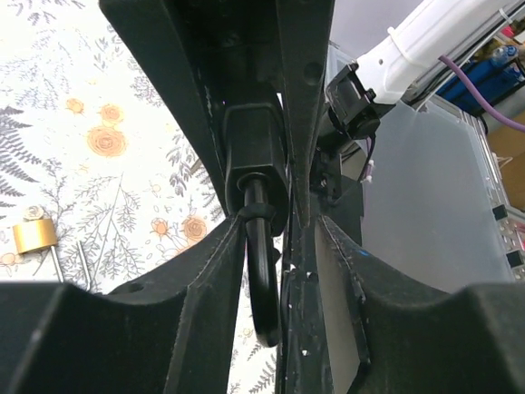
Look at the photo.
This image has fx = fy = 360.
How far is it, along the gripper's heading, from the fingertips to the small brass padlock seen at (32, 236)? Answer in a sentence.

The gripper's remaining advance to be level with the small brass padlock seen at (32, 236) is 77 mm.

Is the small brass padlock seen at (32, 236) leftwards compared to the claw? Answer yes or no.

yes

